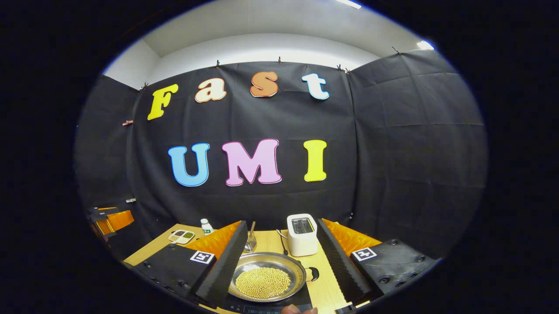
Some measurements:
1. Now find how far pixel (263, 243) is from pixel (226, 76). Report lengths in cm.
136.0 cm
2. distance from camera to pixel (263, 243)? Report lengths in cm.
63.6 cm
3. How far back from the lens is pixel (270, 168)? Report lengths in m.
0.920 m
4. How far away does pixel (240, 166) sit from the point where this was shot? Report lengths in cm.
89.8 cm
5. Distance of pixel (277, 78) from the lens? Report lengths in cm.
96.3 cm
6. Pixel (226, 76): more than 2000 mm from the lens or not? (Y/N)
N
